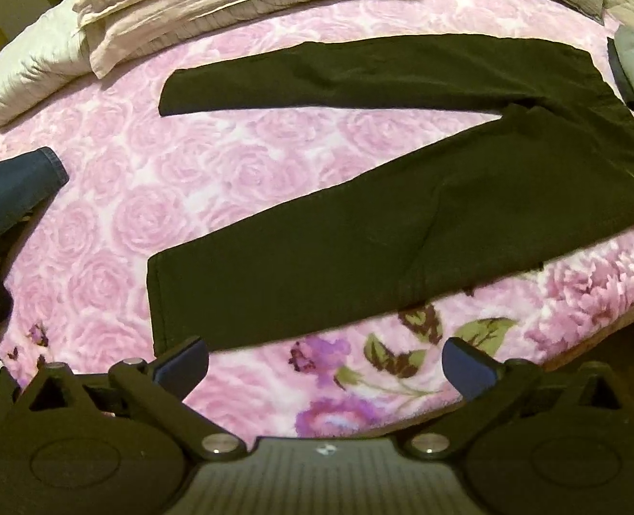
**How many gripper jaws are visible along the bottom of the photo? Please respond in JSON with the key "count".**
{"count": 2}

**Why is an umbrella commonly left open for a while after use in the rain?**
It is left open so that the fabric may dry properly and not develop mildew.

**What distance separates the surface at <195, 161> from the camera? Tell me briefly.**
Its depth is about 0.527 meters.

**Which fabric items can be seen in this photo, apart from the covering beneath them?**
A pair of dark trousers, part of a dark blue garment at the left edge, and some beige bedding at the top left can be seen.

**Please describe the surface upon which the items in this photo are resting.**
The items are resting on what appears to be a bed with a pink and white floral cover.

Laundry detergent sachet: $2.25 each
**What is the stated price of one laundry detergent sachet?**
$2.25 each

